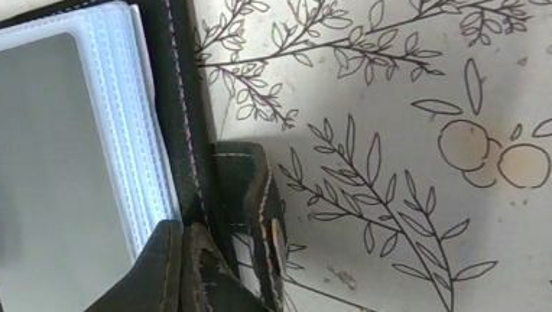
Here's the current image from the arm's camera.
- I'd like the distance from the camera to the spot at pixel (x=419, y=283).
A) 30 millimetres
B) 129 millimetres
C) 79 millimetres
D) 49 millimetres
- B)
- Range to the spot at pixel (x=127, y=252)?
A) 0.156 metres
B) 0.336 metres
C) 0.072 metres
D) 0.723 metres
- A)
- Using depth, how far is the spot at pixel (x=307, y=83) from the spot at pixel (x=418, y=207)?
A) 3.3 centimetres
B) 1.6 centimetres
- A)
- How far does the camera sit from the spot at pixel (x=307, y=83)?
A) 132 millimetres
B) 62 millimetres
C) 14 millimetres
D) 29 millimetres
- A)
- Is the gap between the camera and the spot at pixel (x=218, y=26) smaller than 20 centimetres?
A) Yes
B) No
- A)
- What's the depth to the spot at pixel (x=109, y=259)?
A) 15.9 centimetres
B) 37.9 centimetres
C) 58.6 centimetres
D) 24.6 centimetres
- A)
